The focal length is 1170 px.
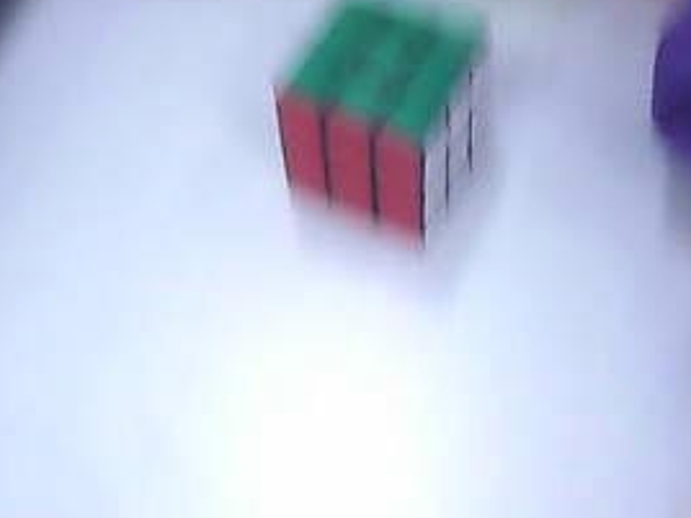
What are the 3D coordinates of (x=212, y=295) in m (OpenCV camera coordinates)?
(-0.049, 0.013, 0.430)

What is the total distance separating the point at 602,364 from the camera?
0.41 metres

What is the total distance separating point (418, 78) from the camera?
1.317 feet

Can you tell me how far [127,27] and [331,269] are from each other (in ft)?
0.54

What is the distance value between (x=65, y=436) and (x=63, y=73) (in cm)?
17.5

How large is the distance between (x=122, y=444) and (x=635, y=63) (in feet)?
0.83

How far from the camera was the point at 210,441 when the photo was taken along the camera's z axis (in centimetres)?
39.7

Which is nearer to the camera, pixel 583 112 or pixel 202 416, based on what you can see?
pixel 202 416

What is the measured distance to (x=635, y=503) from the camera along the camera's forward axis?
0.38 m

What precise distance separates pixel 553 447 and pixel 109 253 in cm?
17.4

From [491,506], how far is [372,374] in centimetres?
5.8

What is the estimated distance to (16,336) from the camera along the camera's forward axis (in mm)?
424

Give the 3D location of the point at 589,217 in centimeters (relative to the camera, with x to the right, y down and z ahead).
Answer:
(8.8, -1.6, 43.9)

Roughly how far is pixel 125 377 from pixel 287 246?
77mm

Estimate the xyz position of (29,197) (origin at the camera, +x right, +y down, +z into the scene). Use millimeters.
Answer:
(-126, -24, 461)

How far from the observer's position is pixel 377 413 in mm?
399

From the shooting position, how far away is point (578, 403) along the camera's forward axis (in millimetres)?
398

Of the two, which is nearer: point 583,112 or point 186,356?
point 186,356

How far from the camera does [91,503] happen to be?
386 mm

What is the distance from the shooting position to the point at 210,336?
42.0cm
